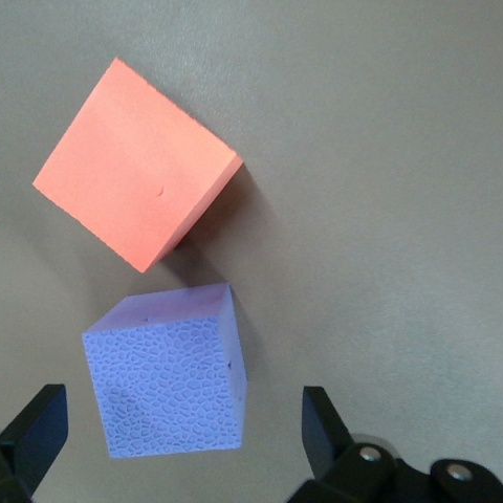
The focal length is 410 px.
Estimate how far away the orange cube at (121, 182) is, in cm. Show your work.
Actual span ≈ 6.0 cm
Endpoints: (86, 227), (179, 110)
Span in pixels = √((179 - 86)² + (227 - 110)²) = 149 px
Depth = focal length · actual span / span in pixels = 410 · 6.0 / 149 = 16.5 cm
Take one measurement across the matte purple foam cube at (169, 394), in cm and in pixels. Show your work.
Actual span ≈ 8.0 cm
Endpoints: (155, 293), (177, 452)
Span in pixels = √((177 - 155)² + (452 - 293)²) = 161 px
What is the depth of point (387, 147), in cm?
20.3
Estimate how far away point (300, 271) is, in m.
0.219
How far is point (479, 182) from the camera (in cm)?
20.0
